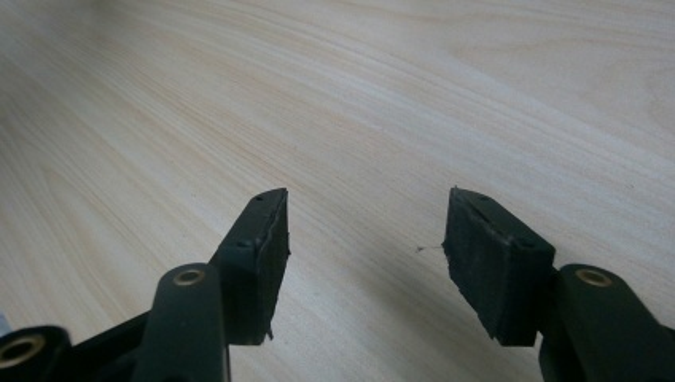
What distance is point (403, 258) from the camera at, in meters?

0.138 m

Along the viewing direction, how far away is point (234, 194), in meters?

0.172 m

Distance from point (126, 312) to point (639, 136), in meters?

0.233 m

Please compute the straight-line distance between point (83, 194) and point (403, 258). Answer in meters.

0.191 m

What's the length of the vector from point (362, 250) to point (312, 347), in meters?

0.043 m

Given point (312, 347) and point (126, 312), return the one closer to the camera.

point (312, 347)

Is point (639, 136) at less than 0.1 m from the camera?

no

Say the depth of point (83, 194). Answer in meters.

0.204 m

